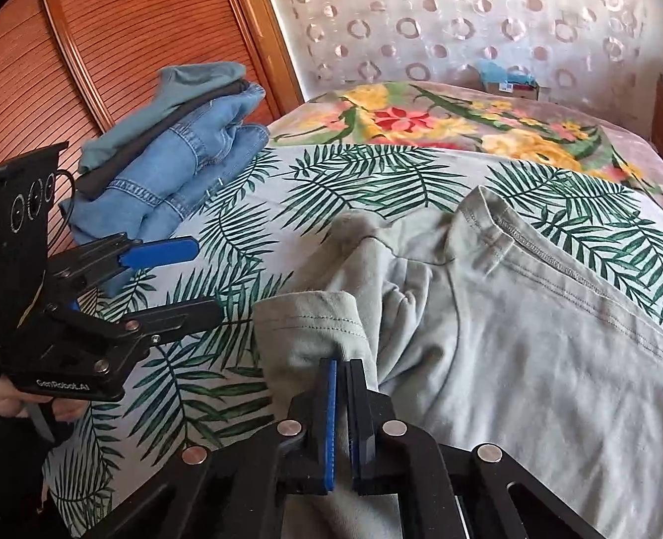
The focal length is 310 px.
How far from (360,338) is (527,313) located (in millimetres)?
85

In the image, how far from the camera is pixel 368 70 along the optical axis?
1.69 meters

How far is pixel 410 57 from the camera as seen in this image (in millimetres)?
1509

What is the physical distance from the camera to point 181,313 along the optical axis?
3.75 inches

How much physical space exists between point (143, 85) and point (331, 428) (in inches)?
39.79

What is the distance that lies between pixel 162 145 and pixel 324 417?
247 mm

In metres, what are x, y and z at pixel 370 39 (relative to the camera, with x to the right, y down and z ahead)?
(0.228, -1.441, 1.512)

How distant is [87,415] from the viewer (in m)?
0.14

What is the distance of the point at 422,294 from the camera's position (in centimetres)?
13.6

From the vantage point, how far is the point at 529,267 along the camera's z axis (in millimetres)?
141

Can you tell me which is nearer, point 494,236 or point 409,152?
point 494,236

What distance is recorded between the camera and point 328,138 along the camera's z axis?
867mm

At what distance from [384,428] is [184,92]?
0.30 meters

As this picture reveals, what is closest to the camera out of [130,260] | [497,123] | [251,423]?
[251,423]

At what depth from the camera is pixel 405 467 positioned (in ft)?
0.19

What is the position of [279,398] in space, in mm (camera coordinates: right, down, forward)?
(-21, 52, 116)

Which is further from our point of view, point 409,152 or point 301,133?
point 301,133

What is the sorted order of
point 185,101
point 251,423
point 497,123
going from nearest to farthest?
point 251,423
point 185,101
point 497,123

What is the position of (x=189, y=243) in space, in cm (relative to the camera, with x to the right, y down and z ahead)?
(-8.5, -1.7, 17.0)

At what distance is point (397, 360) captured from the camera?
0.12 m

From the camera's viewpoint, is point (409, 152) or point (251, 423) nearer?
point (251, 423)

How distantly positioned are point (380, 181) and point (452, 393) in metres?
0.17

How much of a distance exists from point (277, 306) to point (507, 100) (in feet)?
4.13
